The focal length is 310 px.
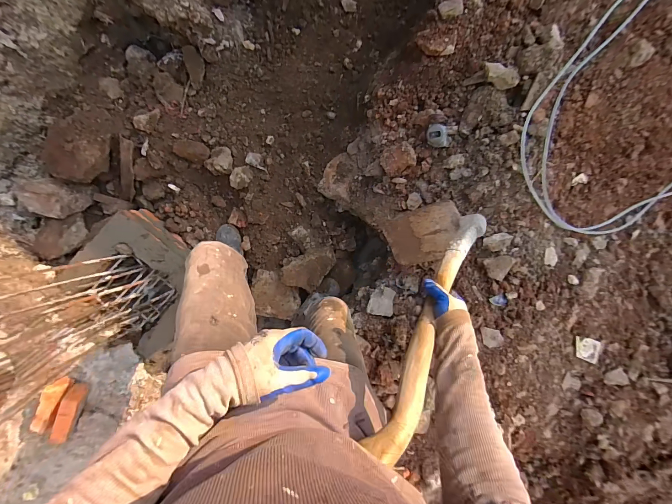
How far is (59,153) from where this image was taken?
104.1 cm

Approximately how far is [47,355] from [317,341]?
104.3cm

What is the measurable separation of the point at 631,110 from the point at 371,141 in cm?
71.1

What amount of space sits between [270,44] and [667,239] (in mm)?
1433

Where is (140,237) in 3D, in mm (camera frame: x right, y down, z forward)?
(-643, -47, 1033)

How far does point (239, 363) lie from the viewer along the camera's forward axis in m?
0.379

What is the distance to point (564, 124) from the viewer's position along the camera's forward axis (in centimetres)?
83.9

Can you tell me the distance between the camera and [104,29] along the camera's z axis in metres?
1.000

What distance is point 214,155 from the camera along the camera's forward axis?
1088mm

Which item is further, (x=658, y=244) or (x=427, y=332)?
(x=658, y=244)

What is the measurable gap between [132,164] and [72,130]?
0.648ft

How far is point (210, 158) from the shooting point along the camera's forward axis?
1.081m

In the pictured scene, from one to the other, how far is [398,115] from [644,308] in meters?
0.922

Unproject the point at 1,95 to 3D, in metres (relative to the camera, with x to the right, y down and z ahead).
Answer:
(-0.979, -0.458, 0.921)

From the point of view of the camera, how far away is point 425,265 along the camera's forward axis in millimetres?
987

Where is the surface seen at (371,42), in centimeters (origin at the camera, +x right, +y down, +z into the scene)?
(12.3, -73.0, 109.7)

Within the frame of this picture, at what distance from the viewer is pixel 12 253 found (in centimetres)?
106.1

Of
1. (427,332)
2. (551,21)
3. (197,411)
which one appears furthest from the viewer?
(551,21)

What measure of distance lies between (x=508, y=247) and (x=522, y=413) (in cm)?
47.7

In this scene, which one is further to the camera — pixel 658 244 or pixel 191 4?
pixel 658 244

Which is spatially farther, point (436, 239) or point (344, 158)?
point (344, 158)

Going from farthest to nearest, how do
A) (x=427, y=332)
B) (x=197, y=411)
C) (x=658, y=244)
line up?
(x=658, y=244) → (x=427, y=332) → (x=197, y=411)

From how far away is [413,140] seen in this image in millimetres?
962
